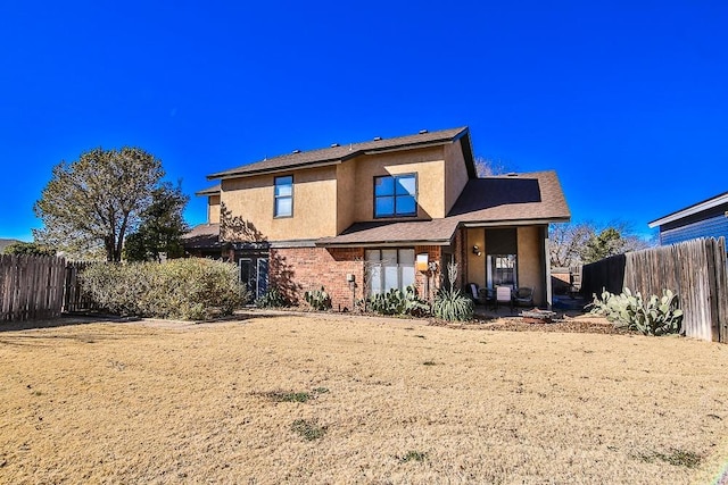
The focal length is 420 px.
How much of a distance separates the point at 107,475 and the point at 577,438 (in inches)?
147

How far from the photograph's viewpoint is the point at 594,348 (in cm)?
809

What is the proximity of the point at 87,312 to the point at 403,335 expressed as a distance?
10234 mm

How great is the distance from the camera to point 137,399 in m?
4.58

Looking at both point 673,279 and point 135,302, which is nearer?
point 673,279

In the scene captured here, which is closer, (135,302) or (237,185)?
(135,302)

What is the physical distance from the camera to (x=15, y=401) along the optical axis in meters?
4.46

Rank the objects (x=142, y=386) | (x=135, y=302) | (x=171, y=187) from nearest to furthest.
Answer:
(x=142, y=386) < (x=135, y=302) < (x=171, y=187)

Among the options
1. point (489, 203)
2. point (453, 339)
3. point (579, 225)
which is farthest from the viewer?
point (579, 225)

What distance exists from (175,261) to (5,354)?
20.0 ft

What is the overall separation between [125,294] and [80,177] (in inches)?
308

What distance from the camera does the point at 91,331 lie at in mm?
9516

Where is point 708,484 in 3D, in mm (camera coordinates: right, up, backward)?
(2368, -1668, -2877)

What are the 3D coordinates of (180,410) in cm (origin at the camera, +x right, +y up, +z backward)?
(-187, -171, -425)

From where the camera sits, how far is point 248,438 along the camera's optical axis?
3.59 metres

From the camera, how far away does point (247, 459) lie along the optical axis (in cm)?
319

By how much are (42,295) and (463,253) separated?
45.3ft

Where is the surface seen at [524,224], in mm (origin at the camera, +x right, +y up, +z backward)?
(5400, 611, -14023)

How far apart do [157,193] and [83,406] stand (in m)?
16.2

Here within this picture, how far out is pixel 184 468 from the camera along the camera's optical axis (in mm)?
3035

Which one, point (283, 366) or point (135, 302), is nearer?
point (283, 366)

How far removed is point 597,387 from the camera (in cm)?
526

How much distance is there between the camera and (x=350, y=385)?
5.26 m
